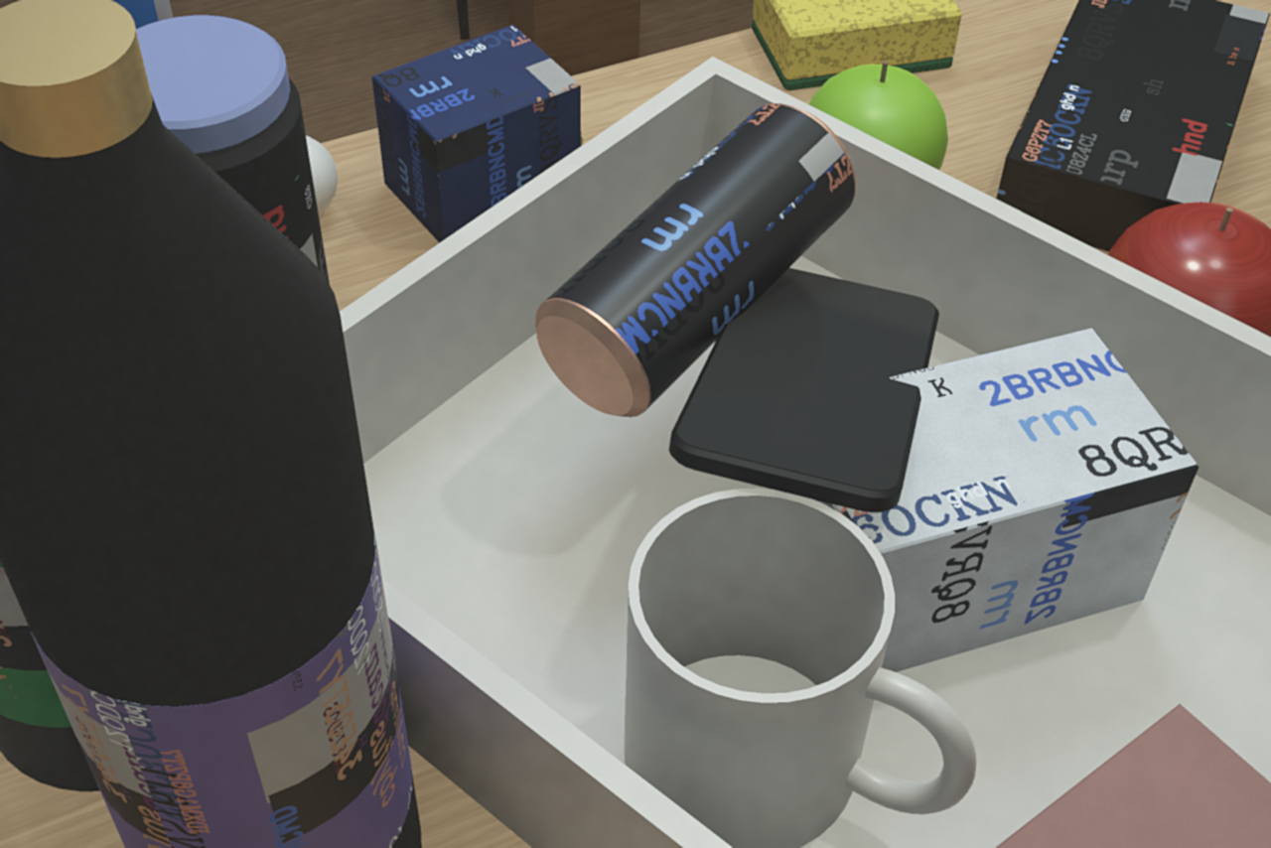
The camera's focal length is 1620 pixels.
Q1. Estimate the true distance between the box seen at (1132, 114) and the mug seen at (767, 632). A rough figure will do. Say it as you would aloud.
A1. thirty-four centimetres

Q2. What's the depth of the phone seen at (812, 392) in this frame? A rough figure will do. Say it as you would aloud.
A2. fifty-five centimetres

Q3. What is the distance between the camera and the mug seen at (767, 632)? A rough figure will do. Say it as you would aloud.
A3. fifty-six centimetres

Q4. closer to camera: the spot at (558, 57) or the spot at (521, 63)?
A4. the spot at (521, 63)

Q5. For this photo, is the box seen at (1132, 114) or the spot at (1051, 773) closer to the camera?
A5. the spot at (1051, 773)

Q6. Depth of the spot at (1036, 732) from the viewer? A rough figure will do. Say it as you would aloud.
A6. fifty-six centimetres

